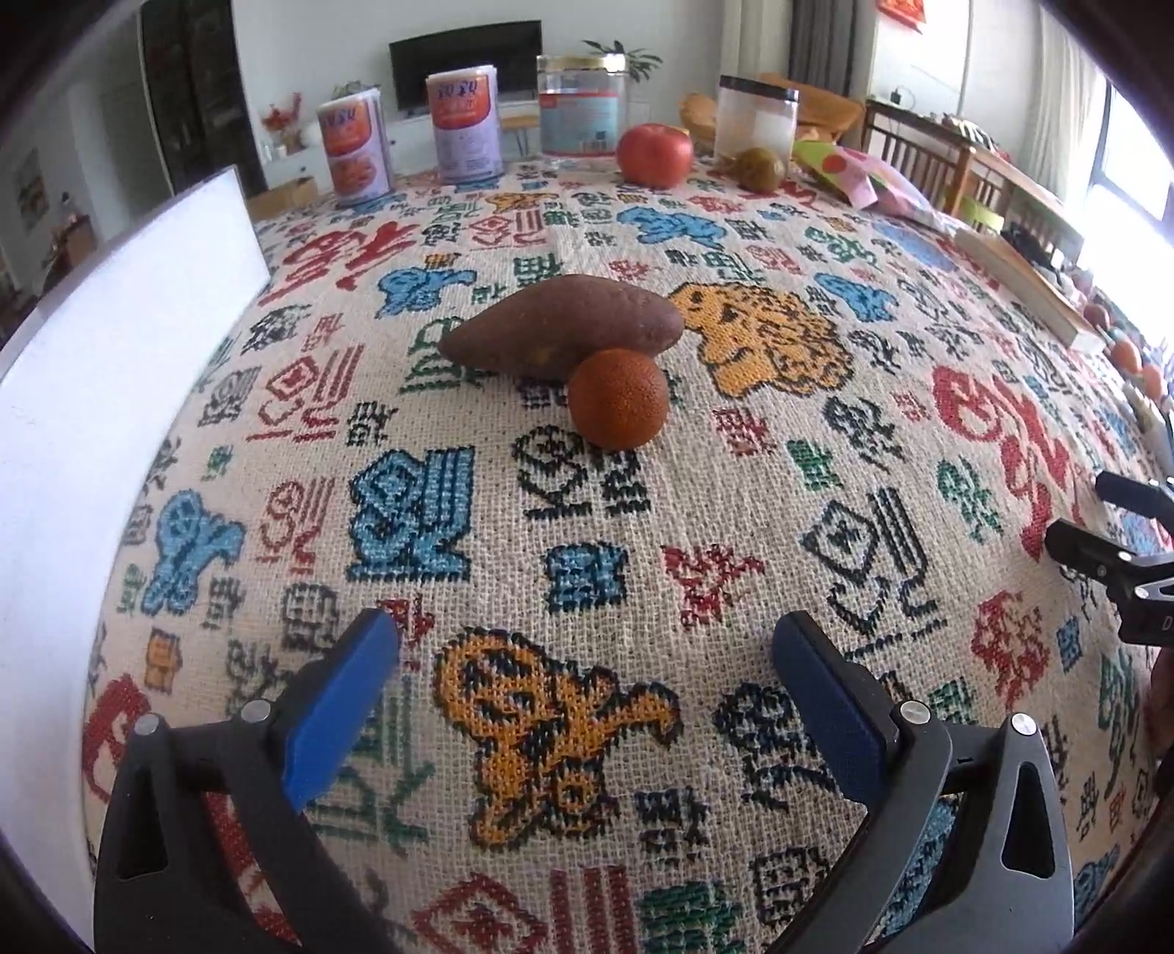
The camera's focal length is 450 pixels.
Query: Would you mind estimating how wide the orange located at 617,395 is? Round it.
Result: ~3 centimetres
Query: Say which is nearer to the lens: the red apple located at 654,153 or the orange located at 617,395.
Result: The orange
